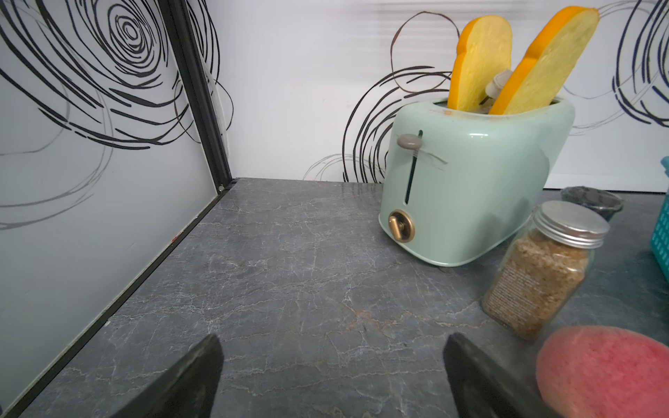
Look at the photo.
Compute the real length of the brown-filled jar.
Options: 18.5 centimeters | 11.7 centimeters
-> 11.7 centimeters
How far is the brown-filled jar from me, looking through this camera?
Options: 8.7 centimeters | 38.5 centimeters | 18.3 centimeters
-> 18.3 centimeters
